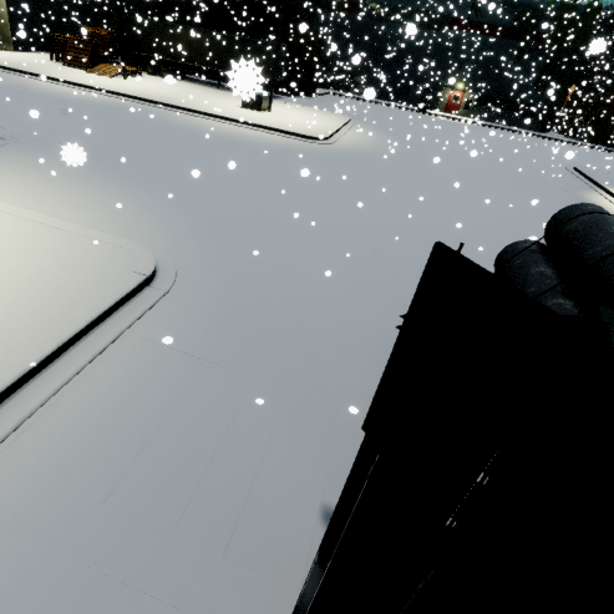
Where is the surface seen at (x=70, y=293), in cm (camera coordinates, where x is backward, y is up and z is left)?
(-654, 24, 404)

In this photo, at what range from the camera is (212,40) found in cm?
3118

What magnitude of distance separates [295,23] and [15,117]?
95.4 ft

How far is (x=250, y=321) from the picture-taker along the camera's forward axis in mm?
7316

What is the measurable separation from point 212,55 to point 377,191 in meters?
25.4

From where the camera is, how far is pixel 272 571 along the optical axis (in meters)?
4.11

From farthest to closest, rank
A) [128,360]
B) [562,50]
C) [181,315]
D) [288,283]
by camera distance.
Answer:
[562,50] → [288,283] → [181,315] → [128,360]

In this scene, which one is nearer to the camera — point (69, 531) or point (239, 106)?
point (69, 531)

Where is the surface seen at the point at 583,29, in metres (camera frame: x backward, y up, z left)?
(-37.34, 25.84, -25.53)

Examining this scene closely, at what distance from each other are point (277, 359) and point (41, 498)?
3575mm

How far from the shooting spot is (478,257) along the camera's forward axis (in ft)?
39.1

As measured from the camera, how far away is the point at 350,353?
23.5 ft

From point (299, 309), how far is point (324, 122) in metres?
21.1

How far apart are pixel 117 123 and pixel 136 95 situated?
6.47m

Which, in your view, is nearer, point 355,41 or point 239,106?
point 239,106

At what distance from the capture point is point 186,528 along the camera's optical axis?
13.9 feet

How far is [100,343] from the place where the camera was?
19.7 feet

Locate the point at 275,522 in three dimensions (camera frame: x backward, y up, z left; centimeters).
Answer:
(-450, -236, 36)

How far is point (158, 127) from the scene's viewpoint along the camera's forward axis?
18.0m

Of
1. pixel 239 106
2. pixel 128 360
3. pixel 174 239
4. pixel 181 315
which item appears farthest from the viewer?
pixel 239 106

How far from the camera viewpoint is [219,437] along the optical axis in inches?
205

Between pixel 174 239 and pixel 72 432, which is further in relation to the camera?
pixel 174 239

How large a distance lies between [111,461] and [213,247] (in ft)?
18.9
